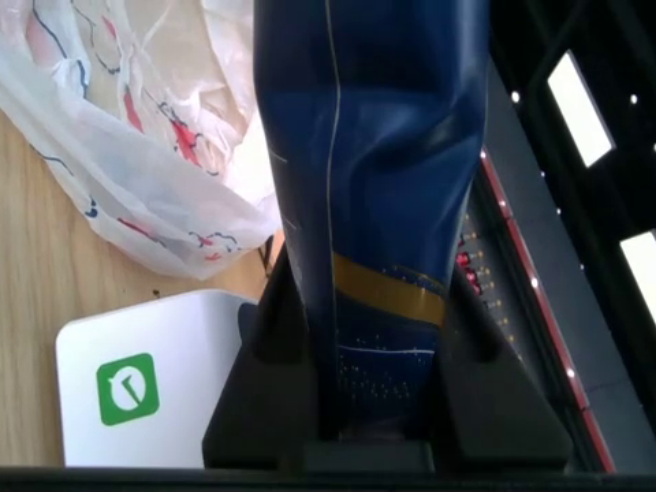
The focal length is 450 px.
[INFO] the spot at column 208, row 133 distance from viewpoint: 381 mm
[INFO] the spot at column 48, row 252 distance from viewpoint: 158 mm
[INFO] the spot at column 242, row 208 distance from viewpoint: 264 mm
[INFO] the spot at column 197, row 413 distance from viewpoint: 133 mm
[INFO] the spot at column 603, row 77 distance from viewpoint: 2682 mm
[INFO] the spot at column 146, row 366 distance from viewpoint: 137 mm
